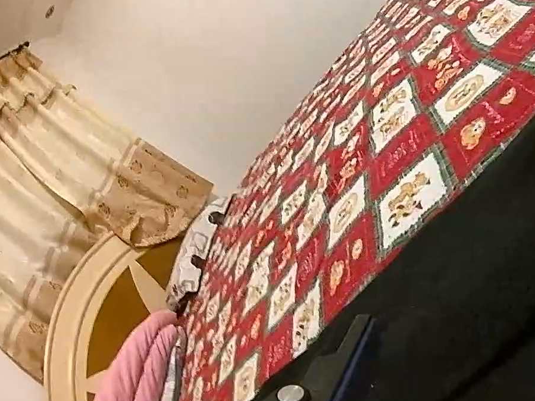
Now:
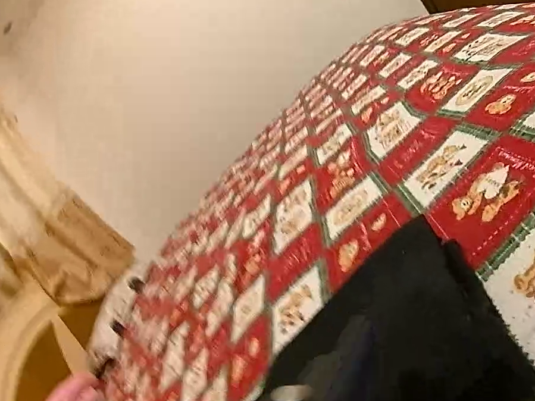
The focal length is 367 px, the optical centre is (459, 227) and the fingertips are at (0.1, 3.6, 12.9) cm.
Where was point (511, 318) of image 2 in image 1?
out of view
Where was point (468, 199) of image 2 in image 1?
out of view
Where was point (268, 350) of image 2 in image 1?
[376, 248]
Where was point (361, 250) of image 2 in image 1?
[491, 125]
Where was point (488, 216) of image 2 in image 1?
out of view
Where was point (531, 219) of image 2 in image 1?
out of view
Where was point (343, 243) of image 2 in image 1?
[464, 124]
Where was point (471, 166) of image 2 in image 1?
out of view
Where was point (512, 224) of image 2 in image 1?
out of view
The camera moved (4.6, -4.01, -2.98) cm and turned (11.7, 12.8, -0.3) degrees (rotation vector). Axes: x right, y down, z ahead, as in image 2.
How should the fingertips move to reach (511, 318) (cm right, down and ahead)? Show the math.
Match in image 1: out of view, so can't triangulate
Depth by eye: about 15.2 cm
Right of the camera = (x - centre x) * depth / focal length = (511 - 459) * 15.2 / 367 = 2.2 cm
Down from the camera = (y - centre y) * depth / focal length = (318 - 227) * 15.2 / 367 = 3.8 cm
From the fingertips = (right, down, depth) - fingertips = (2.2, 3.8, 15.2) - (0.1, 3.6, 12.9) = (2.1, 0.2, 2.3) cm
If I closed now, would that point be between the fingertips? no
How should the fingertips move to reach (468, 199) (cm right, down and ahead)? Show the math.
Match in image 1: out of view, so can't triangulate
Depth by eye: about 24.8 cm
Right of the camera = (x - centre x) * depth / focal length = (468 - 459) * 24.8 / 367 = 0.6 cm
Down from the camera = (y - centre y) * depth / focal length = (199 - 227) * 24.8 / 367 = -1.9 cm
From the fingertips = (right, down, depth) - fingertips = (0.6, -1.9, 24.8) - (0.1, 3.6, 12.9) = (0.5, -5.5, 11.9) cm
If I closed now, would that point be between the fingertips? no
